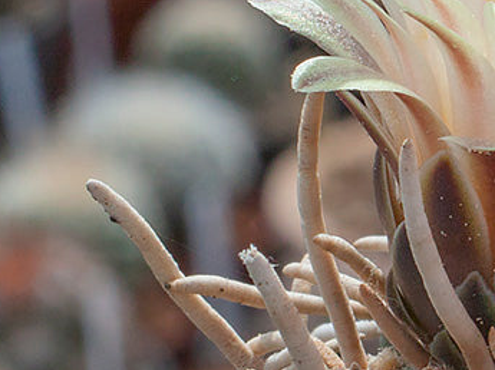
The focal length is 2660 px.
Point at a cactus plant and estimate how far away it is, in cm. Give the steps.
Pixel: (162, 131)
Opposite edges: (63, 103), (256, 155)
Size in pixels = √((256 - 63)² + (155 - 103)²) = 200 px
Real size ≈ 3.3 cm
Depth = focal length × real size / size in pixels = 2660 × 3.3 / 200 = 43.9 cm
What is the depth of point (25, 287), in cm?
37.0
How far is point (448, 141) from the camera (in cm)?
14.5
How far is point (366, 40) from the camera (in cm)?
14.8
